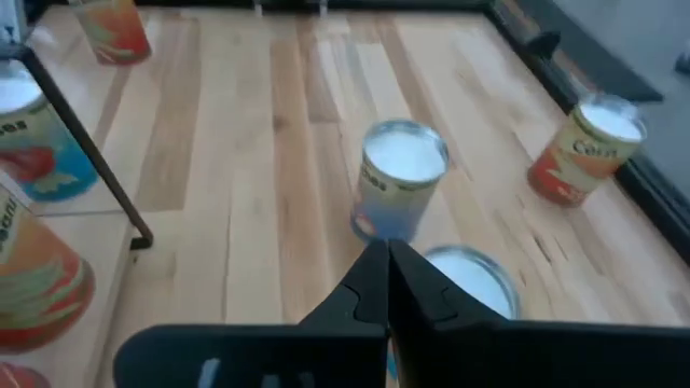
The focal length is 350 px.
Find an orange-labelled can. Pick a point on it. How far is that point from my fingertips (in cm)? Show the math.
Where the fingertips would meet: pixel (383, 255), depth ≈ 10.9 cm
Orange-labelled can: pixel (588, 151), depth ≈ 33.1 cm
Forward = object depth - fingertip depth = 33.1 - 10.9 = 22.2 cm
Right of the fingertips ≈ 21.7 cm
Down from the fingertips ≈ -6.1 cm
Straight-line distance = sqrt(forward^2 + right^2 + down^2) = sqrt(22.2^2 + 21.7^2 + (-6.1)^2) = 31.6 cm
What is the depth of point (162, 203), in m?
0.334
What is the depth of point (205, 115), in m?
0.415
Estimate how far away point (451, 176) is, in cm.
39.5
